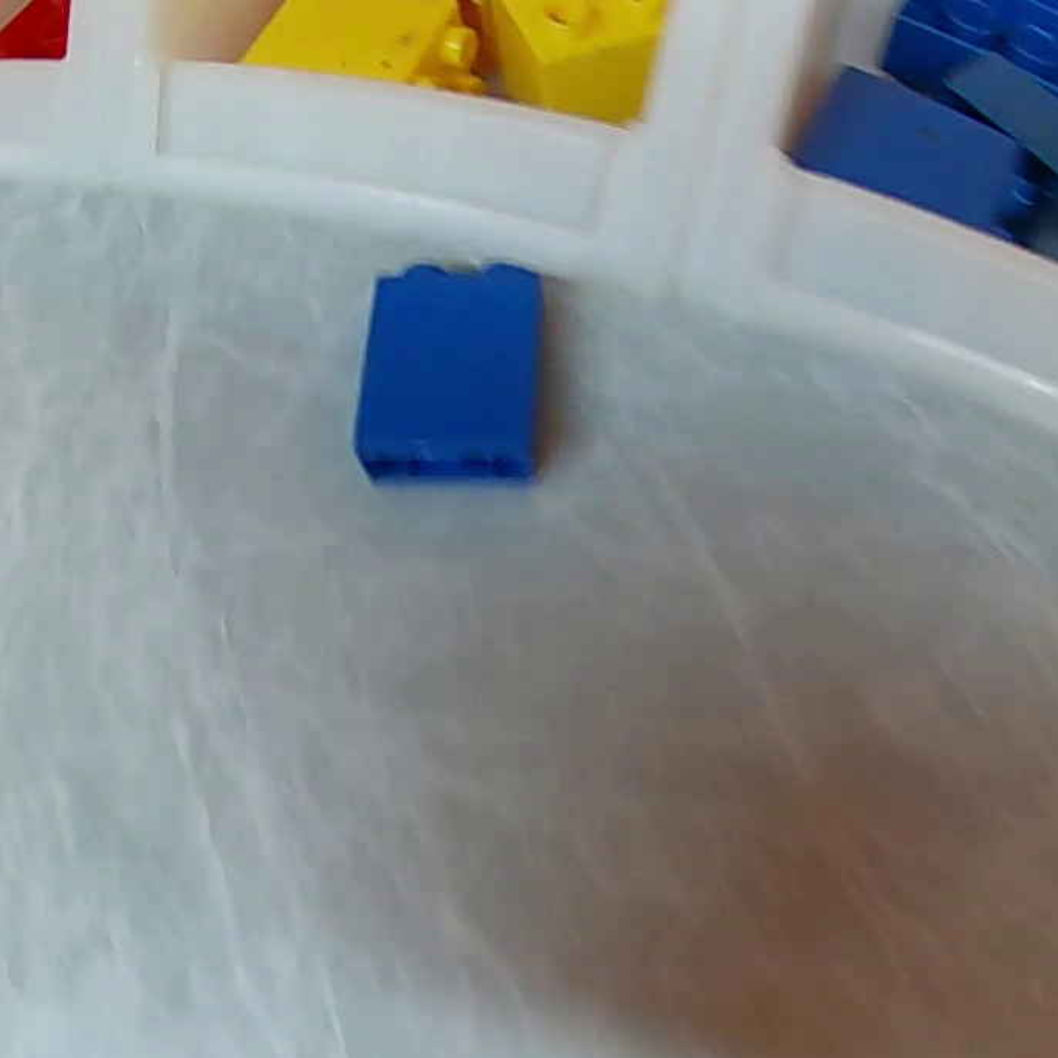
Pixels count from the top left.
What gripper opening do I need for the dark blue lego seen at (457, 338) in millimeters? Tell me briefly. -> Around 32 mm, I'd say.
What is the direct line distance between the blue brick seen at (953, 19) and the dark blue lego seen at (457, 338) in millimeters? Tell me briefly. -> Somewhere around 134 mm.
